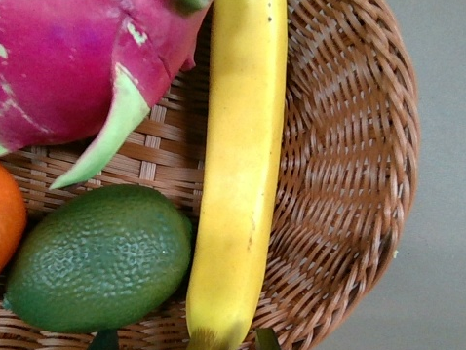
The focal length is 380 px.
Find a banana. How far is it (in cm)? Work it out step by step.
Location: (234, 183)
Edges: (203, 184), (276, 190)
Span in the image = √((276 - 203)² + (190 - 184)²) = 73 px
Real span ≈ 3.6 cm
Distance = focal length · real span / span in the image = 380 · 3.6 / 73 = 18.7 cm
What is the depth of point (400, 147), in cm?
17.7
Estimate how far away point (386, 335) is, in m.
0.266
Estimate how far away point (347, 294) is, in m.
0.179
